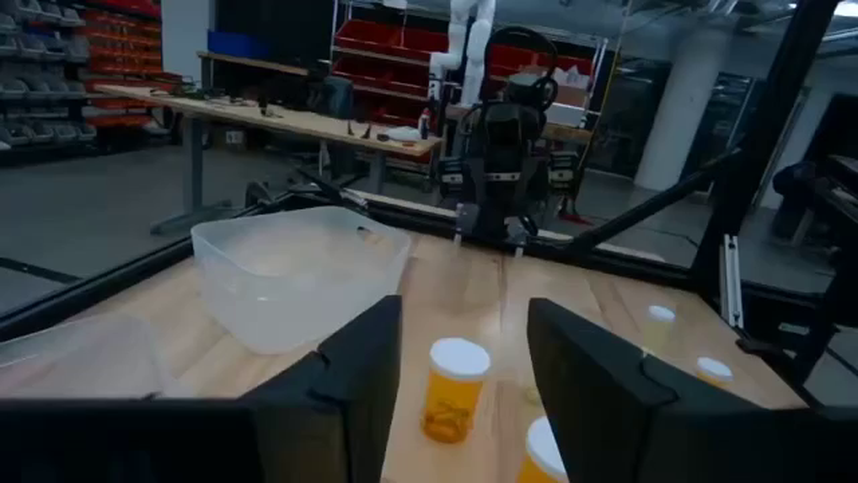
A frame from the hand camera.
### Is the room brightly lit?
No, the room is rather dim, with a bluish cast.

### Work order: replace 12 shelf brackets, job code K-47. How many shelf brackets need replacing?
The work order calls for 12 shelf brackets.

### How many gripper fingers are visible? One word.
Two

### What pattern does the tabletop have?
It has a light wood grain.

### Euclidean distance, fingertips → the bottle at (453, 389)?
220 mm

